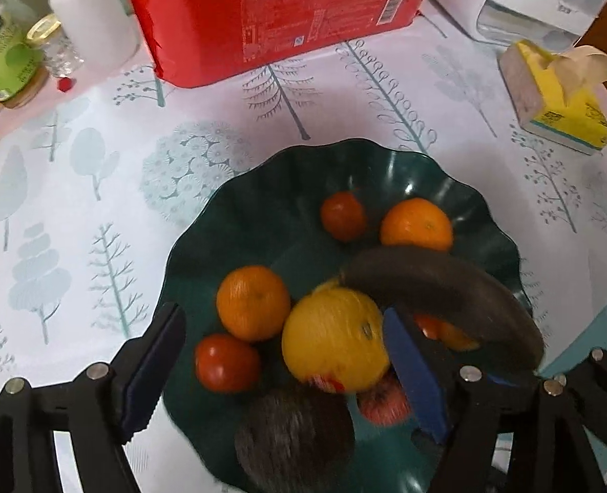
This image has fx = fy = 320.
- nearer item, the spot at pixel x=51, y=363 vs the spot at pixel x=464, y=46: the spot at pixel x=51, y=363
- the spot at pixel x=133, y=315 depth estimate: 18.4 centimetres
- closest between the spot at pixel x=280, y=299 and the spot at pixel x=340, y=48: the spot at pixel x=280, y=299
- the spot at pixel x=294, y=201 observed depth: 19.8 centimetres
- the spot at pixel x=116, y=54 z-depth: 22.6 centimetres
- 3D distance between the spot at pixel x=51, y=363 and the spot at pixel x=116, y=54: 28.6 centimetres
